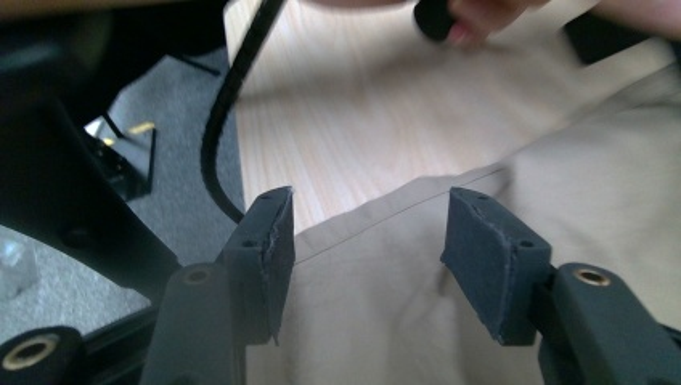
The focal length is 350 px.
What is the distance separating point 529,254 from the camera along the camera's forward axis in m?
0.069

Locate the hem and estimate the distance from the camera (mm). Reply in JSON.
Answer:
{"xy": [402, 199], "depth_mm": 153}

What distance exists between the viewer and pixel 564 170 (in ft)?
0.461

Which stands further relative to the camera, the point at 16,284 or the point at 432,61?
the point at 16,284

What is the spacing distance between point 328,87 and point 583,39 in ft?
0.417

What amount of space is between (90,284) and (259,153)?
114.3 centimetres

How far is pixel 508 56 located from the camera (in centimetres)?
17.9

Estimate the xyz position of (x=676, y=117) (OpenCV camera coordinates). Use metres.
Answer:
(0.135, -0.030, 0.140)

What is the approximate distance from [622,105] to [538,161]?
45mm

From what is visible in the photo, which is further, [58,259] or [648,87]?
[58,259]

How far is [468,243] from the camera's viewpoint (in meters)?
0.089

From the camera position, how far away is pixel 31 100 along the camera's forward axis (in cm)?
14.9

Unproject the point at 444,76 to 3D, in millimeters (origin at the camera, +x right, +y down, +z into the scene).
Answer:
(55, -61, 183)

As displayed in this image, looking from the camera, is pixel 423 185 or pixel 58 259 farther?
pixel 58 259

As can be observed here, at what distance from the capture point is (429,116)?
0.172m

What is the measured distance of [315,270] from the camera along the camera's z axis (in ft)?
0.480

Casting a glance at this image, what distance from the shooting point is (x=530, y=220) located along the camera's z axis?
0.134 m

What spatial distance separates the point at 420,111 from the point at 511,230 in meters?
0.111
